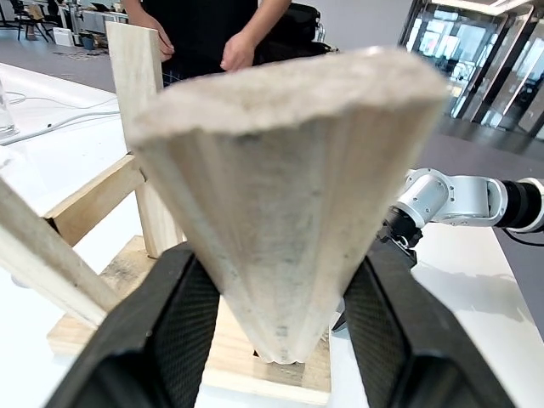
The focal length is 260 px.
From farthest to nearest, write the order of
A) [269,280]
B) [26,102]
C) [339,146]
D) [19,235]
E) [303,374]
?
1. [26,102]
2. [303,374]
3. [19,235]
4. [269,280]
5. [339,146]

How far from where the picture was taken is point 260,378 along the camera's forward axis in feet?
0.68

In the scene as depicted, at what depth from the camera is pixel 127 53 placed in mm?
168

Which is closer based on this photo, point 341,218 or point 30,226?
point 341,218

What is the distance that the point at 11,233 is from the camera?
0.319 feet

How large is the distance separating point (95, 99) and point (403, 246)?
88.1cm

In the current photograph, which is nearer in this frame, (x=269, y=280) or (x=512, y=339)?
(x=269, y=280)

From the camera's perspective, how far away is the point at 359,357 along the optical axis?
0.234 feet

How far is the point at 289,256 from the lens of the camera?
0.06 meters

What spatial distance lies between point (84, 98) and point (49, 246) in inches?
33.34

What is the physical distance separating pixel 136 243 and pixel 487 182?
427 millimetres

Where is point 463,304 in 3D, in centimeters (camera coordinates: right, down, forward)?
(24.2, 10.8, 33.6)

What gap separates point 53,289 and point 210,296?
105 mm

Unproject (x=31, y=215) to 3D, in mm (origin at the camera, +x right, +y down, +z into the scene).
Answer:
(-100, -3, 104)

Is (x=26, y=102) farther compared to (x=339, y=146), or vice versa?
(x=26, y=102)

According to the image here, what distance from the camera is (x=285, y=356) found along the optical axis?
0.13 metres

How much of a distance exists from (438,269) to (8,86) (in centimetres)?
117.1

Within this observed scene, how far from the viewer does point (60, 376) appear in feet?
0.68

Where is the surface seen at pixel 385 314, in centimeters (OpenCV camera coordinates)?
(2.4, 2.1, 5.8)

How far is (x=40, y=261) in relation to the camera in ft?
0.36

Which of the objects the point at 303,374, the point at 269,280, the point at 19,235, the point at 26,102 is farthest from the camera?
the point at 26,102

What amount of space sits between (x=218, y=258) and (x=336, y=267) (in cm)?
3.2

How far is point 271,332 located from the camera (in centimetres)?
10.2
